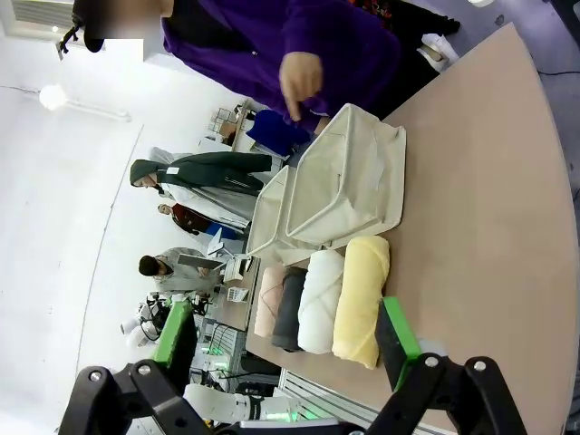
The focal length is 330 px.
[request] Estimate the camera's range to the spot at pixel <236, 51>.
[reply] About 0.79 meters
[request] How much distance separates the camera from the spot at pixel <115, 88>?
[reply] About 3.89 meters
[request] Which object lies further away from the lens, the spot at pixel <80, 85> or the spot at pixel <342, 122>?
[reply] The spot at pixel <80, 85>
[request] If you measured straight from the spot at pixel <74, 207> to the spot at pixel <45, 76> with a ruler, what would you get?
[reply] About 2.35 meters
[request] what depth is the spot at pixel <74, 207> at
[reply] About 4.90 meters
